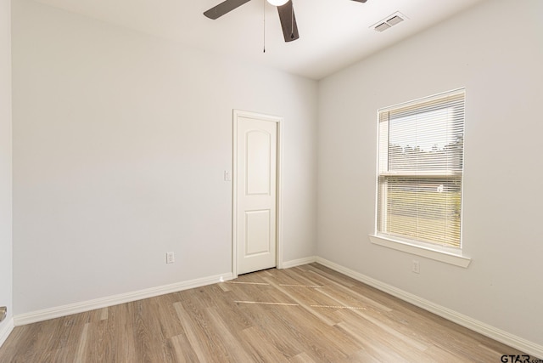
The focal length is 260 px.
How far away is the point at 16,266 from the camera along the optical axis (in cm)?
219

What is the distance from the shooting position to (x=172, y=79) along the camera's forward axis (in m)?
2.84

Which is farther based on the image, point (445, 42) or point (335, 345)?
point (445, 42)

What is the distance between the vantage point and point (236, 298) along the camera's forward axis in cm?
273

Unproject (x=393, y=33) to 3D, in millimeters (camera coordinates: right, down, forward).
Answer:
(1233, -1495, 2613)

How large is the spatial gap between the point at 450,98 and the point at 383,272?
6.32ft

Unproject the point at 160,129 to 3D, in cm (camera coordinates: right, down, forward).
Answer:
(-119, -56, 277)

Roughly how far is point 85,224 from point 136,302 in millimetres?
929

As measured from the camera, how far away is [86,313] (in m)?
2.40

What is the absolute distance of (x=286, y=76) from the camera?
143 inches

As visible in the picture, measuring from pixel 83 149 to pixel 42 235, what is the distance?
828 millimetres

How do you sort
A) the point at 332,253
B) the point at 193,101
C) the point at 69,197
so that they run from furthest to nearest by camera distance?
the point at 332,253
the point at 193,101
the point at 69,197

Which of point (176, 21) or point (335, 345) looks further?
point (176, 21)

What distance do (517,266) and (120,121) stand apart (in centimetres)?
365

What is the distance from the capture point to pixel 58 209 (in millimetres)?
2336

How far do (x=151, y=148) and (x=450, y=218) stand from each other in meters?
3.04

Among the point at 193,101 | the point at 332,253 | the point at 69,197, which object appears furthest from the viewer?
the point at 332,253

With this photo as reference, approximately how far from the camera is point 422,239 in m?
2.64

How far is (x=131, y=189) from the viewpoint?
2.63 metres

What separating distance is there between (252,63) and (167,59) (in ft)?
3.44

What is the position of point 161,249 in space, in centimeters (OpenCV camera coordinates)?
(-119, 74, 281)

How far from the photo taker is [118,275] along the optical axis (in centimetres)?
258

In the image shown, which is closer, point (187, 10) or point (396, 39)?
point (187, 10)
